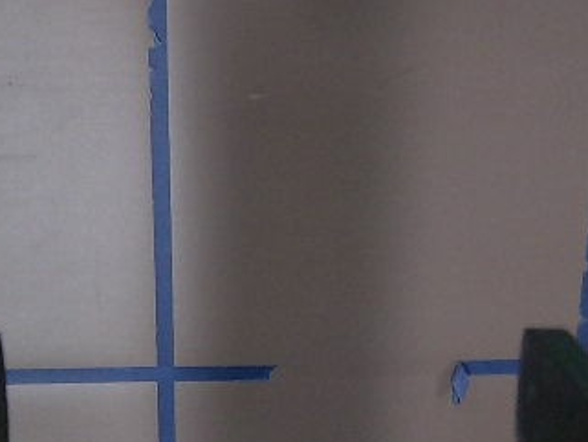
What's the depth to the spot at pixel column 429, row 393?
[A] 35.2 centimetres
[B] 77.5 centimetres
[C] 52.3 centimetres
C
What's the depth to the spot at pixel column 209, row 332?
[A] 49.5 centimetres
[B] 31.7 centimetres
A
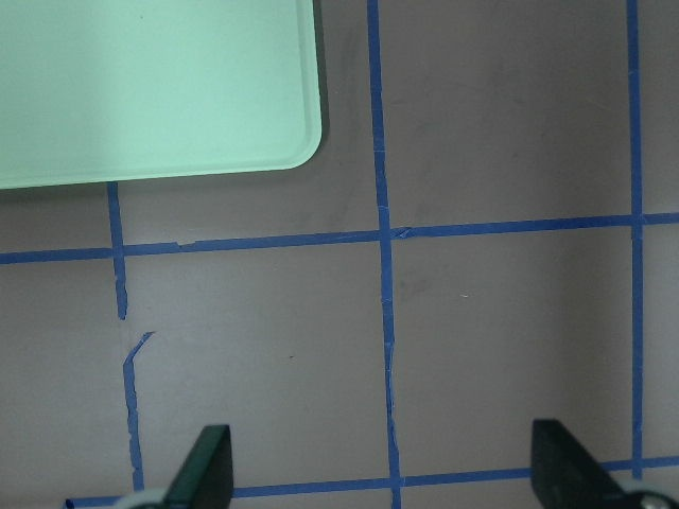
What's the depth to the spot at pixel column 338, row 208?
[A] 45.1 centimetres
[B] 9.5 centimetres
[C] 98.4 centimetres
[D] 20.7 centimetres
A
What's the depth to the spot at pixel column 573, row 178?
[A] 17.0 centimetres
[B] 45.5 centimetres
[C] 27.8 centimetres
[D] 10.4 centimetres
B
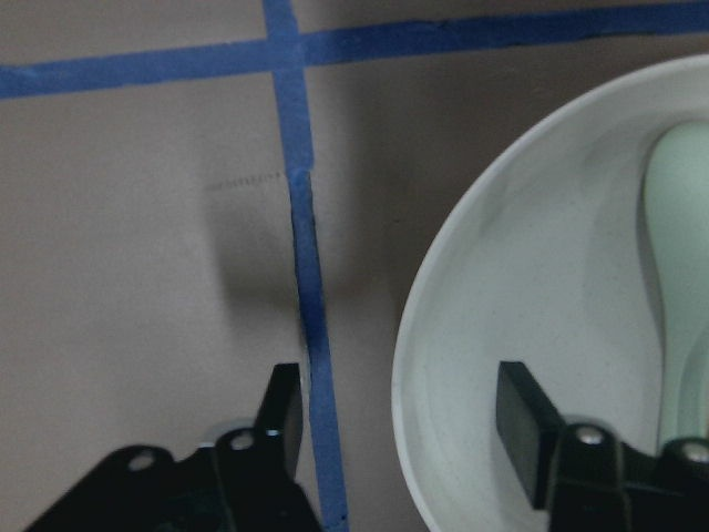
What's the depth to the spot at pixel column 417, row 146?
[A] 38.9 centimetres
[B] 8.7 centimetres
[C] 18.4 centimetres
C
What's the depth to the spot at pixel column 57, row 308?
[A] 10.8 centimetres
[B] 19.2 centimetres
B
